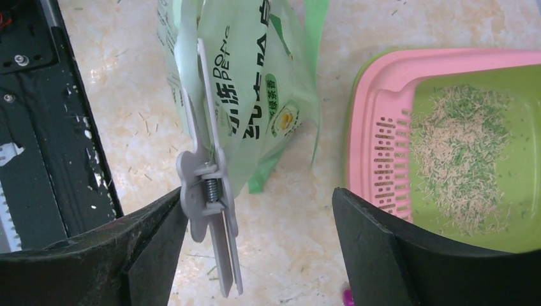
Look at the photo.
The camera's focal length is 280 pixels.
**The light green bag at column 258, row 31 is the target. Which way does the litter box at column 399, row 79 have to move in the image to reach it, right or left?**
left

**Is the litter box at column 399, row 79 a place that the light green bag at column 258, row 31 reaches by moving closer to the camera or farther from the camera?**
farther

